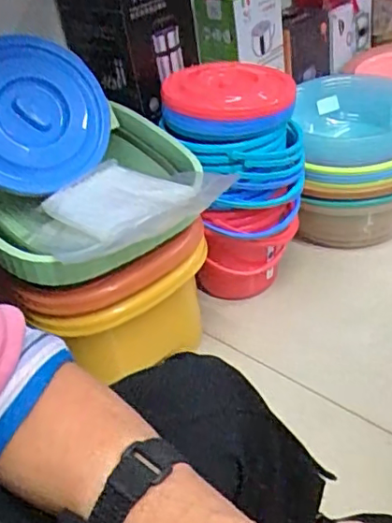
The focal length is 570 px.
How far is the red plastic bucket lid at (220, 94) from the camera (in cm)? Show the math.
Edges: (161, 91), (295, 91)
Real size ~ 23.2 cm
Size in pixels = 295 - 161 = 134 px
Distance = focal length * real size / size in pixels = 570 * 23.2 / 134 = 98.7 cm
